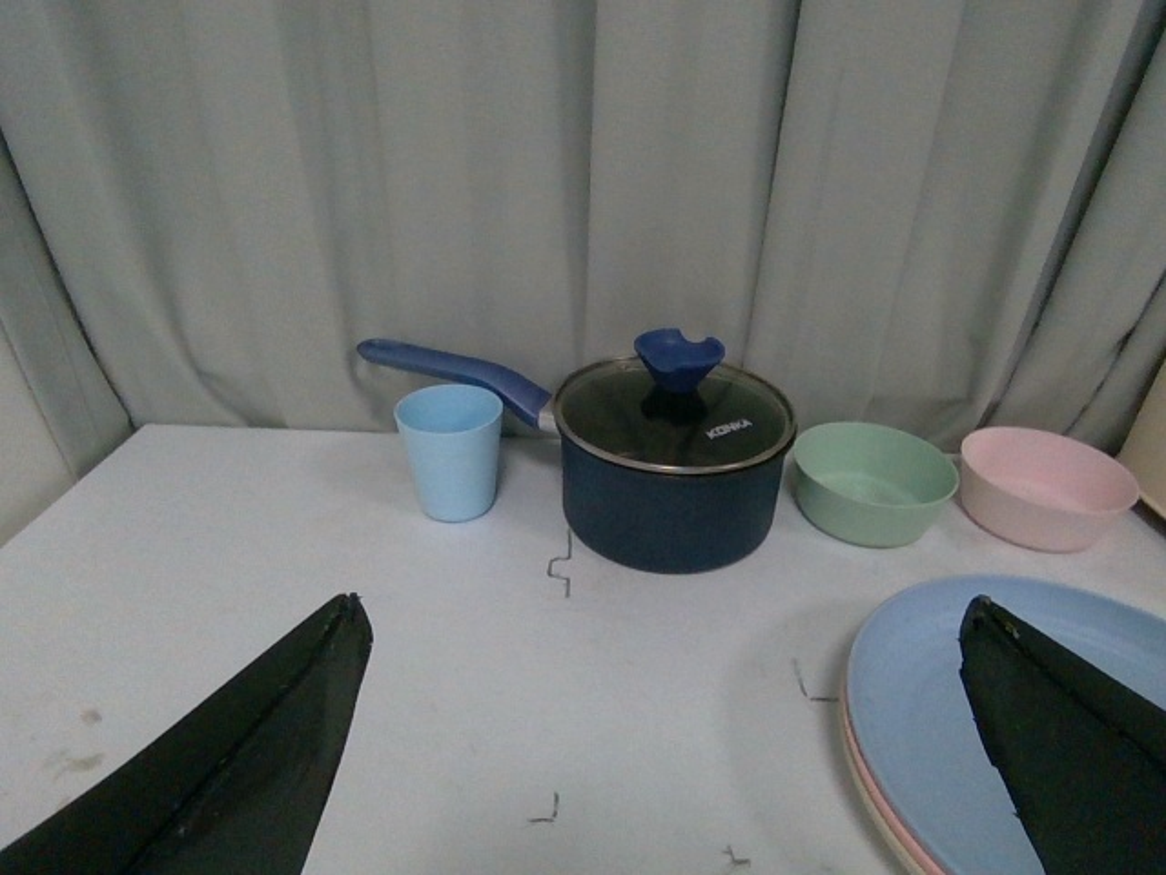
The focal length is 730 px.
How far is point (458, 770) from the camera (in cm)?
36.7
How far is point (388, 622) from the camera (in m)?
0.461
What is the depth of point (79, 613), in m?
0.466
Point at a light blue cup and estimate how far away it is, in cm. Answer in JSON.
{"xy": [443, 473], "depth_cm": 51.9}
